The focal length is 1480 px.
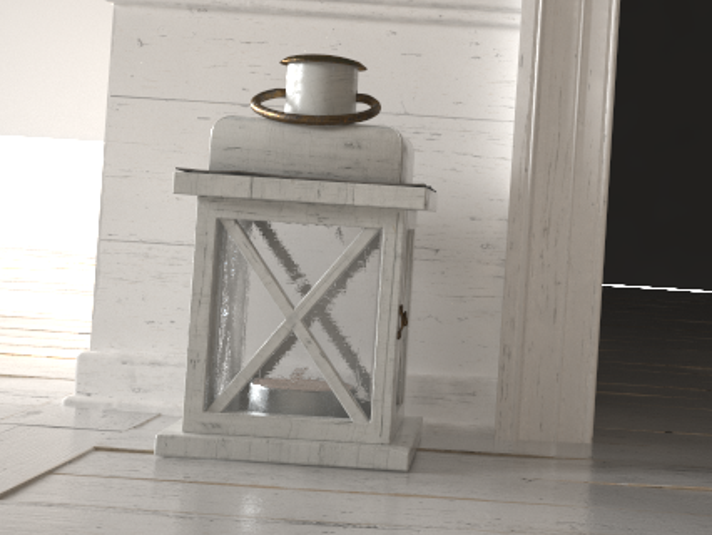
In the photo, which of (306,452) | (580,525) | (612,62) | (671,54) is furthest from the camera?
(671,54)

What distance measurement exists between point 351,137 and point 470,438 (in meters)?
0.48

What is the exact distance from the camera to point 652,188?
25.9 feet

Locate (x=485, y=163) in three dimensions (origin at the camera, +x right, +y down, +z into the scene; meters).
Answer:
(0.18, -0.14, 2.01)

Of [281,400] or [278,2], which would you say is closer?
[281,400]

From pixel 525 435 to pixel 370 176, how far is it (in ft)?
1.55

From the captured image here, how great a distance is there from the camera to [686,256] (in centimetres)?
787

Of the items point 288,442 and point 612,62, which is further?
point 612,62

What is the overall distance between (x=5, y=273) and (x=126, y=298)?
3.48m

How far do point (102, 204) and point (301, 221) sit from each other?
46 cm

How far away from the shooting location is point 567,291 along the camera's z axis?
1.97 metres

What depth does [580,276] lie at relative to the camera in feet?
6.46

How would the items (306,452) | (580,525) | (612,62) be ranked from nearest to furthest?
1. (580,525)
2. (306,452)
3. (612,62)

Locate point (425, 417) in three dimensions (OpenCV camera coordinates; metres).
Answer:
(0.09, 0.20, 2.01)

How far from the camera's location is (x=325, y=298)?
68.2 inches

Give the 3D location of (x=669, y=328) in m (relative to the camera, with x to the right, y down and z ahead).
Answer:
(0.96, 0.19, 4.47)

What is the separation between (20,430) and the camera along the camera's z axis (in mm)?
1838

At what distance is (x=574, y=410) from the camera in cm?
198

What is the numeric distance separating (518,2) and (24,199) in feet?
21.7

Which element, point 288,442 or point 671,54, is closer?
point 288,442

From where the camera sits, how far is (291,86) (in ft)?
5.90

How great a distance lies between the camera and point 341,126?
1720 mm

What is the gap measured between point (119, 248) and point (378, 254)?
1.60ft
